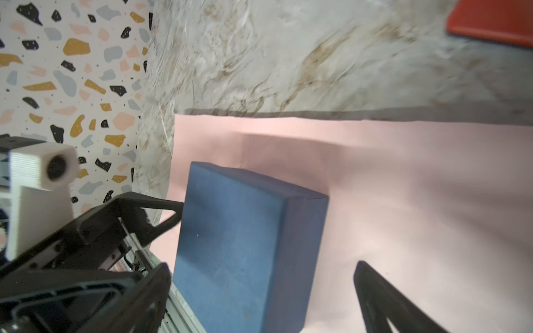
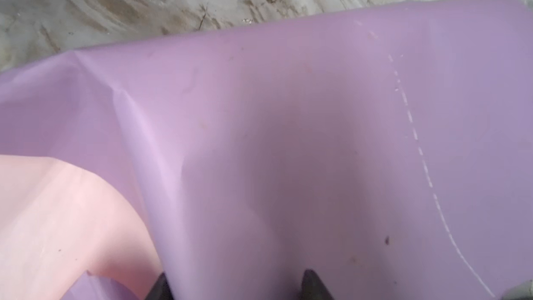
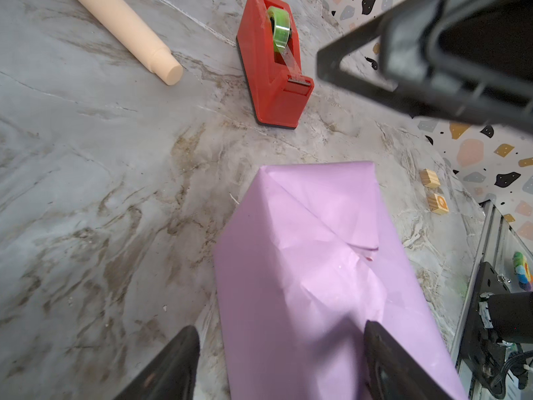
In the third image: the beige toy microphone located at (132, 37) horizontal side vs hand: Left.
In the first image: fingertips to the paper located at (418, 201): 12 centimeters.
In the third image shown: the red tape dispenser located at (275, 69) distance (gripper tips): 27 centimeters.
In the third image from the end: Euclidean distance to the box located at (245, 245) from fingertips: 5 centimeters.
